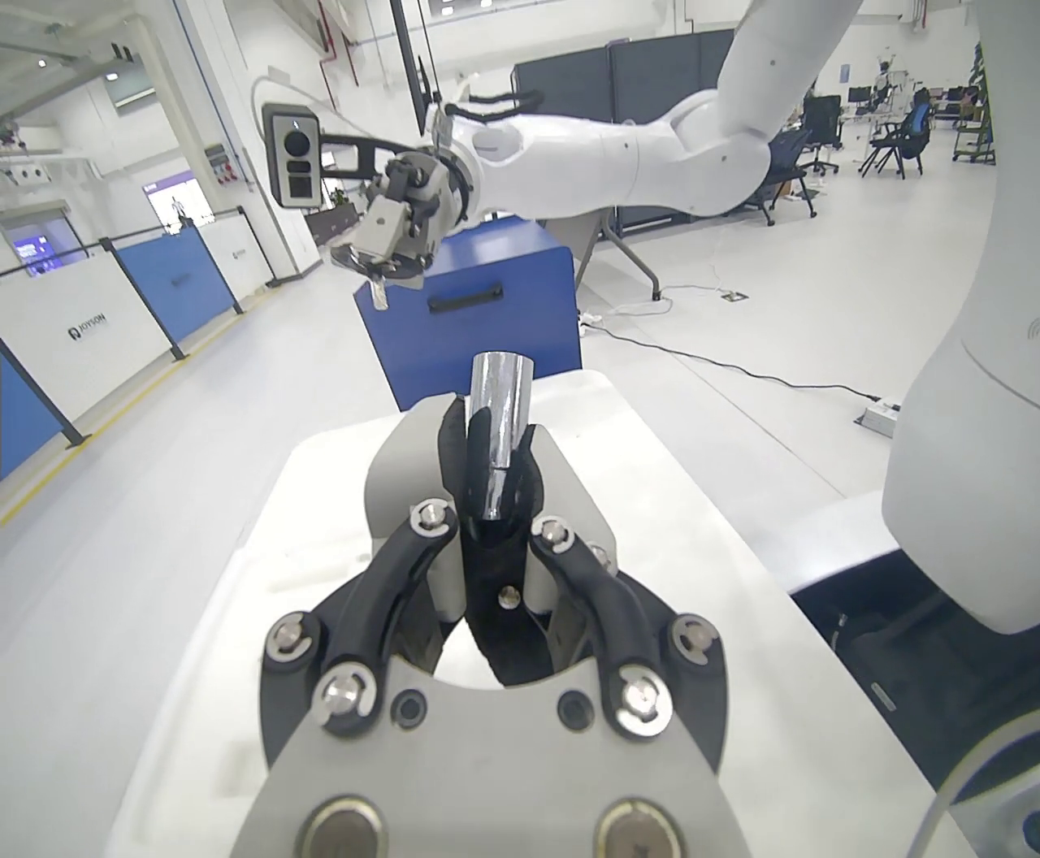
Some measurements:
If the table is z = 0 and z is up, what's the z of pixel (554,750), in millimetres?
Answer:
272 mm.
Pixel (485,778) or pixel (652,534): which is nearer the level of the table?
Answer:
Pixel (652,534).
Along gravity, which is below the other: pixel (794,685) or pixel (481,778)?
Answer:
Pixel (794,685).
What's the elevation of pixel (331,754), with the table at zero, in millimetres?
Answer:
277 mm.
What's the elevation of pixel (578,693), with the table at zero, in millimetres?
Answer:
271 mm.
